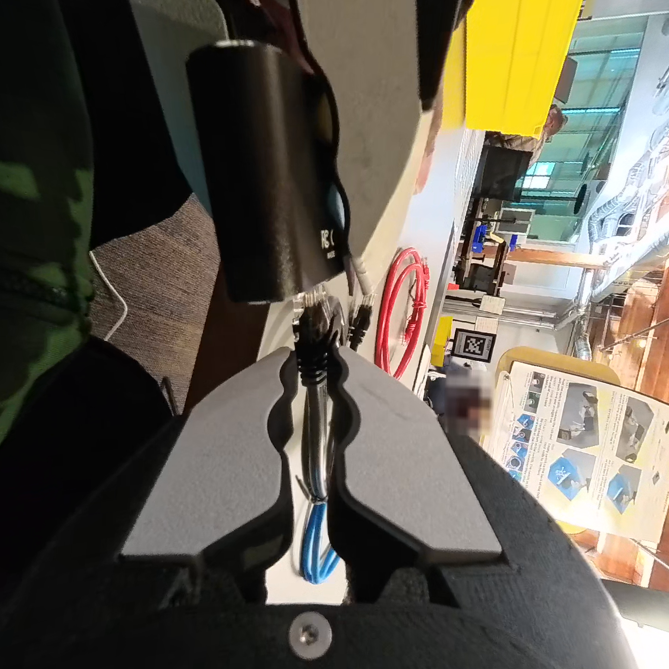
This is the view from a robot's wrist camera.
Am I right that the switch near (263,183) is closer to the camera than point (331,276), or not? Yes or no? Yes
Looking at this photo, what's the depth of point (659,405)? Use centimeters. 78.5 cm
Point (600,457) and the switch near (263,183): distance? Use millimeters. 880 mm
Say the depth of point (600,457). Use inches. 28.8 in
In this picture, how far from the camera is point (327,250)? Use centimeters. 11.2 cm
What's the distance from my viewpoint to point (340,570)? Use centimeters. 41.9 cm
